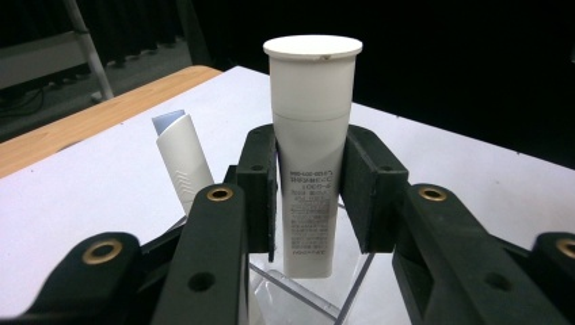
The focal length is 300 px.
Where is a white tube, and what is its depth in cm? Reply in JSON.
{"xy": [178, 142], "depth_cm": 9.1}
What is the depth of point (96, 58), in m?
1.467
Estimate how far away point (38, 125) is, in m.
1.471
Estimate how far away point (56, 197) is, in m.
0.247
